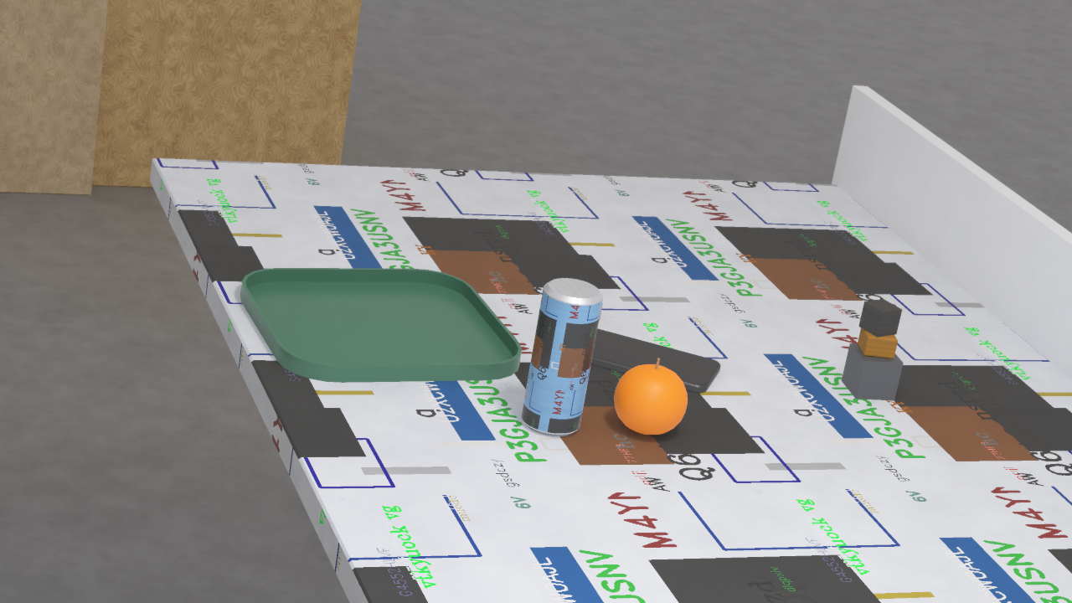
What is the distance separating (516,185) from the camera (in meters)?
2.610

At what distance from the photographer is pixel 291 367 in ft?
6.674

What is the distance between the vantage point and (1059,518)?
2.002 meters

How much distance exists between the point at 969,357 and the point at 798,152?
10.062ft

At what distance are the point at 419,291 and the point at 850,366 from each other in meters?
0.435

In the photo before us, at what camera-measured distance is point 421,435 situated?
77.02 inches

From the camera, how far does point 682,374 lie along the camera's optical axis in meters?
2.149

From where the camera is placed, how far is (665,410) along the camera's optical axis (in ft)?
6.555

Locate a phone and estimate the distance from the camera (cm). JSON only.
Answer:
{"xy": [643, 352], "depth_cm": 218.5}

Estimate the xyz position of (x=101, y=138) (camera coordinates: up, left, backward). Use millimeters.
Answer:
(318, 847, -4383)

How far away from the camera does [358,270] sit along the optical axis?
2.247 metres

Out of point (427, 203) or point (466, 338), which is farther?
point (427, 203)

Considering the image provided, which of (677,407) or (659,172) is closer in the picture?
(677,407)

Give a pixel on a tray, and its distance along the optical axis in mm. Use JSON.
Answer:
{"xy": [378, 325], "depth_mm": 2158}

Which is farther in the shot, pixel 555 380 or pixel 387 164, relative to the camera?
pixel 387 164

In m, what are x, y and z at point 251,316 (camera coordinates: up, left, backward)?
(-0.014, 0.270, -2.131)

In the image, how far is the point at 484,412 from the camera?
202.0 cm

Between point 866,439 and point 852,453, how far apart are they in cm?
4.0

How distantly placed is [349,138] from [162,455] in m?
1.647
